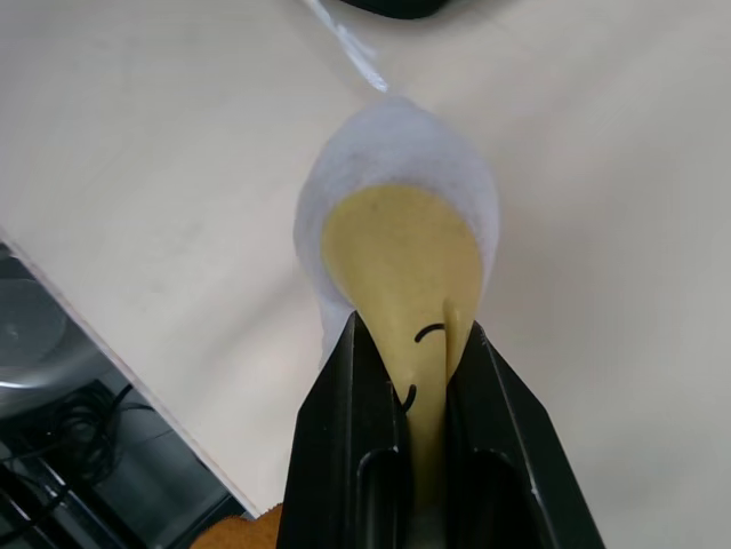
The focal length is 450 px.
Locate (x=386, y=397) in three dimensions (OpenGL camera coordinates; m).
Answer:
(0.003, -0.017, -0.062)

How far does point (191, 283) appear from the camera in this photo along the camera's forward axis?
0.192 m

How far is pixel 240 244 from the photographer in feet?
0.621

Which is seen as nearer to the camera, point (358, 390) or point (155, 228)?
point (358, 390)

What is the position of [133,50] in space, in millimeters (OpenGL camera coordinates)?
(-102, 97, -194)

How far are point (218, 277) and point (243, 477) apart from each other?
0.279ft

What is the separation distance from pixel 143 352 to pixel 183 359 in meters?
0.019

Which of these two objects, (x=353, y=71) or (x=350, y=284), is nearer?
(x=350, y=284)

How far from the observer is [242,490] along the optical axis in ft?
0.618

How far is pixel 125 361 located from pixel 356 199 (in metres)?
0.164

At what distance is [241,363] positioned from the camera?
0.189m

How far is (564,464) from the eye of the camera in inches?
2.33

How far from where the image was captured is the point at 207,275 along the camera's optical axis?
191mm

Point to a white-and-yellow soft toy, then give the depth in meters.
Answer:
(401, 246), 0.071 meters

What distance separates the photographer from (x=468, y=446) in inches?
2.28

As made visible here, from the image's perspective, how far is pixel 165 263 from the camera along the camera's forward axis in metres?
0.193

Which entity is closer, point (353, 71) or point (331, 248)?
point (331, 248)

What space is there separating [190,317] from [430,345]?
152 millimetres
